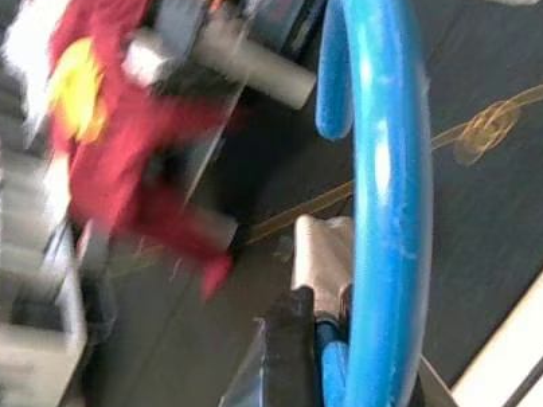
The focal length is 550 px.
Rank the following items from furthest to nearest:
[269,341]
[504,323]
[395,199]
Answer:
1. [504,323]
2. [269,341]
3. [395,199]

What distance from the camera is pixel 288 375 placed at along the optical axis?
0.070 metres

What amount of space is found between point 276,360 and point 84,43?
4.356 feet

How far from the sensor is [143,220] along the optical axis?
1.175 meters

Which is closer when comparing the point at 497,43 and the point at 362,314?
the point at 362,314

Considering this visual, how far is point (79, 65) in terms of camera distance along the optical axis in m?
1.213

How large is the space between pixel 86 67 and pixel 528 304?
99.8 cm

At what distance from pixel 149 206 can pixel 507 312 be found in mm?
735

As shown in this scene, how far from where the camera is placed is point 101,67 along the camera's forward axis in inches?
44.74

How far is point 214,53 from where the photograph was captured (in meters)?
1.168

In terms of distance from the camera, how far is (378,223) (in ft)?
0.174

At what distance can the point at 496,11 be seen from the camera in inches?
37.71

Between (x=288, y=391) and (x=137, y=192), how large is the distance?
111.0 cm

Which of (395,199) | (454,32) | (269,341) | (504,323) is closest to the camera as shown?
(395,199)

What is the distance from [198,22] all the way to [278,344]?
107.6 cm

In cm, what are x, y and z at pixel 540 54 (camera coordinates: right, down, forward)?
(42.6, -23.4, 86.7)

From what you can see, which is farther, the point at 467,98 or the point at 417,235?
the point at 467,98

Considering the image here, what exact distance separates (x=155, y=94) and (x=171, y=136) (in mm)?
141

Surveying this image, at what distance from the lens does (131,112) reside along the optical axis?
3.680 ft

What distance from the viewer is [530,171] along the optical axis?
82.8 centimetres

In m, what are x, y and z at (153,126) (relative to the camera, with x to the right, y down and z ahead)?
(-0.235, -0.151, 1.091)

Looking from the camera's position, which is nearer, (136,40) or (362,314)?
(362,314)

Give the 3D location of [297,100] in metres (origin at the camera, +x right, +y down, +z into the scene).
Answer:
(0.066, -0.260, 1.392)
